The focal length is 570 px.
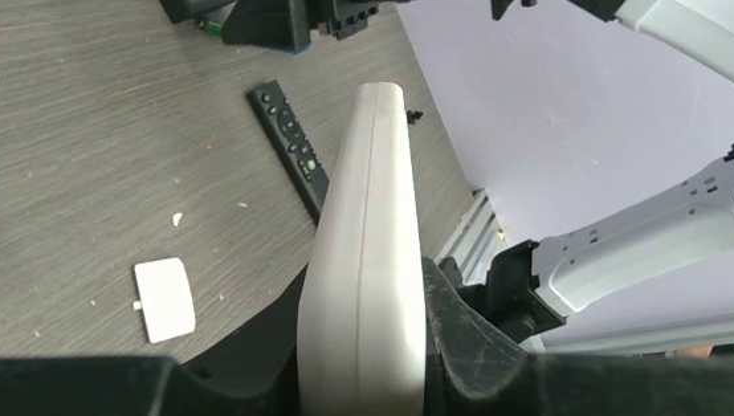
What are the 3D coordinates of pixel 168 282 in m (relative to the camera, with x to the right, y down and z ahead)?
(-0.127, 0.048, 0.370)

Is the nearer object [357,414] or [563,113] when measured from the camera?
[357,414]

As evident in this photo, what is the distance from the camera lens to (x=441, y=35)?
803mm

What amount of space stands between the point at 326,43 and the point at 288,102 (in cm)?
14.1

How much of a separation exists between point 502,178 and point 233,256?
1.762 ft

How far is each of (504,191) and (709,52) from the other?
52.8 cm

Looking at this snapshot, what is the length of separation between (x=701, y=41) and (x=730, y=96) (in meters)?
0.432

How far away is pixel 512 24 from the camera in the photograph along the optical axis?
0.765 metres

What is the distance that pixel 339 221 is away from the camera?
0.094 meters

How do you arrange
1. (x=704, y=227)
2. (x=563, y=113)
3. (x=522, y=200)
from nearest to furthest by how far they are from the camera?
1. (x=704, y=227)
2. (x=563, y=113)
3. (x=522, y=200)

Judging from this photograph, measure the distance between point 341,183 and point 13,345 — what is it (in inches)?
10.13

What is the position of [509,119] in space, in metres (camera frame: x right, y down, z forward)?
(0.206, -0.127, 0.819)

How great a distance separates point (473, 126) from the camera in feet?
2.759

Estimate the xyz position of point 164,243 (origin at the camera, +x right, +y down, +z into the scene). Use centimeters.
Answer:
(-13.2, 2.3, 37.7)

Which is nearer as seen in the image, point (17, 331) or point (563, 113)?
point (17, 331)

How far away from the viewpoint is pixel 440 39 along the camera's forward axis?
0.806 m

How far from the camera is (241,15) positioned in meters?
0.409

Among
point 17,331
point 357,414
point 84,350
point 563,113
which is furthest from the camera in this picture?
point 563,113

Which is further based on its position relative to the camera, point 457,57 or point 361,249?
point 457,57

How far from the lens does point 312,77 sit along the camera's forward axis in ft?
1.872

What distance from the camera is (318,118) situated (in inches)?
22.21

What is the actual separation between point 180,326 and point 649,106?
25.51 inches

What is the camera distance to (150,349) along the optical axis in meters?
0.349
